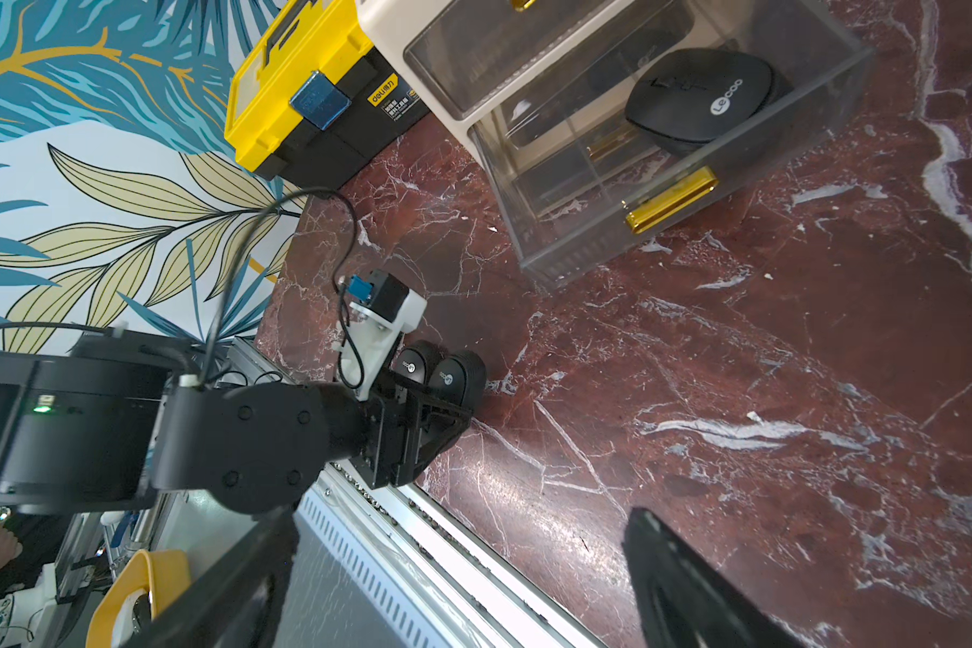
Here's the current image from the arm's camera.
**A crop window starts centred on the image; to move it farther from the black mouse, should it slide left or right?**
Left.

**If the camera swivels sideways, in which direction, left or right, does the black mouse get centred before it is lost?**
Right.

